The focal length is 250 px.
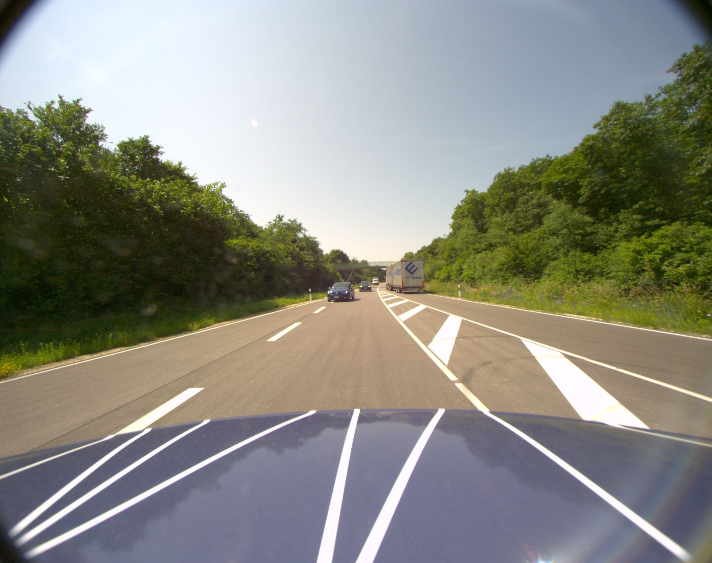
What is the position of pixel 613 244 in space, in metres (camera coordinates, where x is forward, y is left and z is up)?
(23.44, -24.01, 3.76)

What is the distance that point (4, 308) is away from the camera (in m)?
8.11

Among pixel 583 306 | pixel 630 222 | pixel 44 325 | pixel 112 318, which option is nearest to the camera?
pixel 44 325

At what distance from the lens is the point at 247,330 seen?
9.51 meters

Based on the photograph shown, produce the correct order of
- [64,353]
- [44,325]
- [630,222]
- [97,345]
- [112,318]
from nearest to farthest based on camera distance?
[64,353] < [97,345] < [44,325] < [112,318] < [630,222]

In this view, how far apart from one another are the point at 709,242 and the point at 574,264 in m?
5.68

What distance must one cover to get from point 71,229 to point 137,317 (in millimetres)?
4094

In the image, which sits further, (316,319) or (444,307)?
(444,307)

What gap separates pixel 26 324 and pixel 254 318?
23.8 ft

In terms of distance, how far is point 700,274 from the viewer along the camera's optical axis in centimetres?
965

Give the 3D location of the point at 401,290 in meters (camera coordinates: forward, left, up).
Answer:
(29.55, -5.21, -0.71)

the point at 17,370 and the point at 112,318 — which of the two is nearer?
the point at 17,370

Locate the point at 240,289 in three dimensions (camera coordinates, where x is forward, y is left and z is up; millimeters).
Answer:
(19807, 9277, -374)

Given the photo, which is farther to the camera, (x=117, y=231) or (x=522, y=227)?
(x=522, y=227)

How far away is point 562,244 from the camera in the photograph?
21.8 m

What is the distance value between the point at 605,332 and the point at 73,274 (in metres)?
18.6

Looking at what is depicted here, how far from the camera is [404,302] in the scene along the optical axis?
1871 cm

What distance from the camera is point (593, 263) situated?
15.5 meters

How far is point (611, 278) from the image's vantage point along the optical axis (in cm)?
1389

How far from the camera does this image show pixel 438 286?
110ft

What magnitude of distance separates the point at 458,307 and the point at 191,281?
15.8 m

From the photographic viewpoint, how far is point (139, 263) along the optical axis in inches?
464

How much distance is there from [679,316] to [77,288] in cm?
2159
